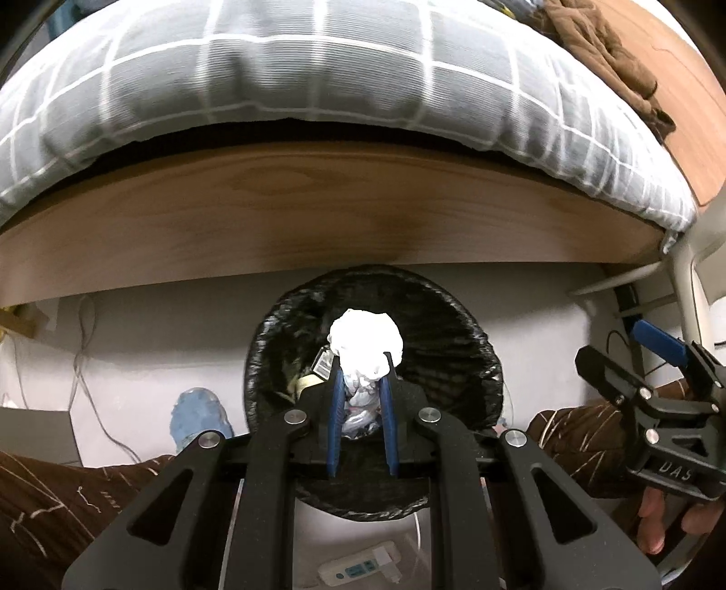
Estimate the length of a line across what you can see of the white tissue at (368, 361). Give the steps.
True span ≈ 5.2 cm
Edges: (360, 310), (377, 416)
Apparent span = sqrt((377 - 360)^2 + (416 - 310)^2) = 107 px
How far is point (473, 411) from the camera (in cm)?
30.4
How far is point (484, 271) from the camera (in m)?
0.649
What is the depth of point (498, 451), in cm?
6.2
